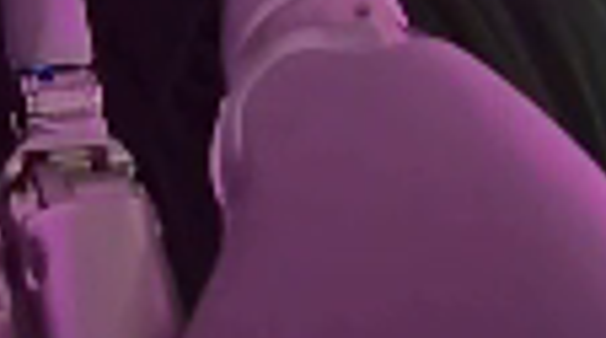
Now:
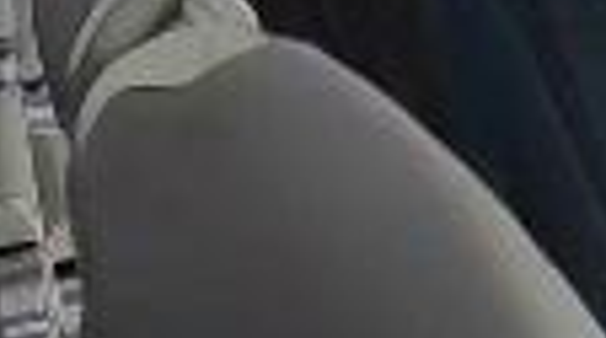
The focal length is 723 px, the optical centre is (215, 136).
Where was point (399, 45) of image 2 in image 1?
out of view
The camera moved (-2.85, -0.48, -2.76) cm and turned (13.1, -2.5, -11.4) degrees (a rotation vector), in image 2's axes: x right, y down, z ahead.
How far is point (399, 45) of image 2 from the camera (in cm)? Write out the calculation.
In image 1: out of view, so can't triangulate
Estimated depth ≈ 108.1 cm
